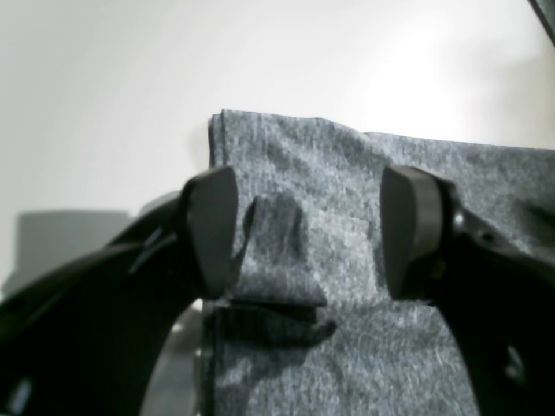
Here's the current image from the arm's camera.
Q1. Where along the depth axis is the surface at (523, 53), counting from the camera?
A1. Close to 11.4 in.

Q2. Checking: how far is the surface at (69, 208) from my camera right now?
A2. 6.9 in, roughly.

Q3. What depth would a depth sensor at the camera report for the surface at (180, 236)?
A3. 3.3 in, roughly.

Q4. Compute the depth of the surface at (365, 376) in camera coordinates.
A4. Estimated at 6.8 in.

